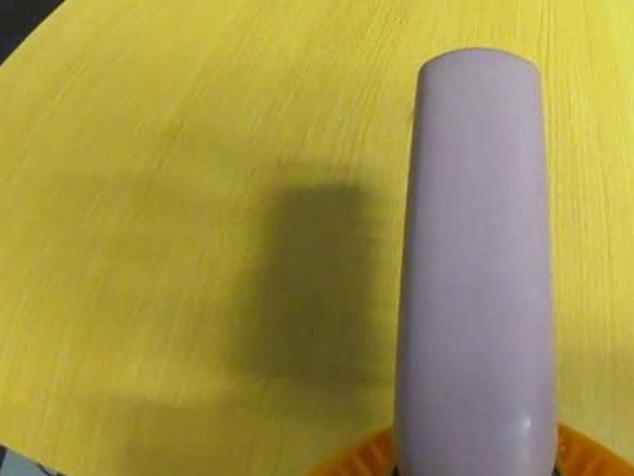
Input: The point at (203, 229) and the point at (131, 97): which one is nearer to the camera?
Output: The point at (203, 229).
Input: If you stretched a string from the point at (141, 169) straight to the tabletop at (160, 247), how long would it be?
Output: 6.3cm.
Input: Camera distance of the point at (268, 226)?
Output: 28.6cm.
Input: What's the depth of the point at (314, 229) in this frame?
Output: 28.4cm.
Input: Tell me the distance from the viewpoint to the tabletop at (160, 247).
Output: 28.5cm.
